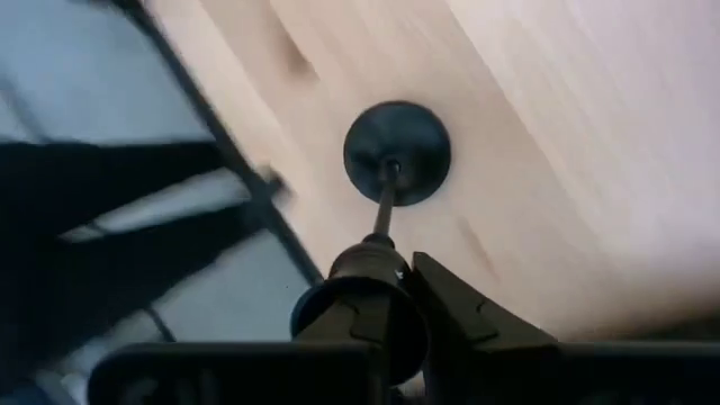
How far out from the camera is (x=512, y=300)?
256 millimetres

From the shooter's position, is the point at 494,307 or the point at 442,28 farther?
the point at 442,28

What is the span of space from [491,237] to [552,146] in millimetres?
71

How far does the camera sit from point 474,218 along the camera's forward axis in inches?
9.83

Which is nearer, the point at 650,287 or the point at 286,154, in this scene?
the point at 650,287

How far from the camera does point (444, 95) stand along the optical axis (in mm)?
233

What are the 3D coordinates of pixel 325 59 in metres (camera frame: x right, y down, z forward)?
(-0.026, -0.103, 0.257)

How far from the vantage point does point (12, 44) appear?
1.273 meters

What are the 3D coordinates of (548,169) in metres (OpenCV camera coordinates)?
(0.115, -0.022, 0.222)

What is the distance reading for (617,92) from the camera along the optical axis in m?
0.197

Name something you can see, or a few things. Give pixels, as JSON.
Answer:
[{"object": "thin stem", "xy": [384, 208]}]

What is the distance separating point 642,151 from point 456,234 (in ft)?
0.388

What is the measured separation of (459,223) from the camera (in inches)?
10.02

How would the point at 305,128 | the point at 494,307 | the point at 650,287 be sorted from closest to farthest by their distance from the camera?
the point at 494,307 < the point at 650,287 < the point at 305,128

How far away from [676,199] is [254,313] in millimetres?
1227

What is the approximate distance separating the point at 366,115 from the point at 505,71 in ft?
0.287

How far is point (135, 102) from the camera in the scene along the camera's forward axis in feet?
3.701

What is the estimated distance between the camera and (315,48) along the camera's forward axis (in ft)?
0.843
